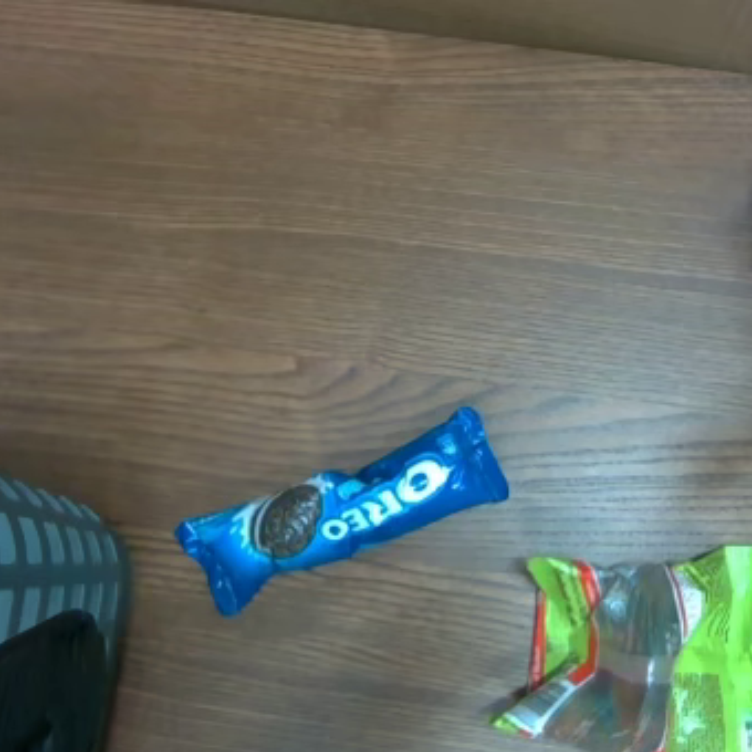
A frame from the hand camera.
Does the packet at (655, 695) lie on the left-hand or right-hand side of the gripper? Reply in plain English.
Right!
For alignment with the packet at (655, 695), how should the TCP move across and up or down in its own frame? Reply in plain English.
Move the gripper 9.8 cm right and 24.1 cm down.
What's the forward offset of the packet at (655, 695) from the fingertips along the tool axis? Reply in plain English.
Something like 20.7 cm.
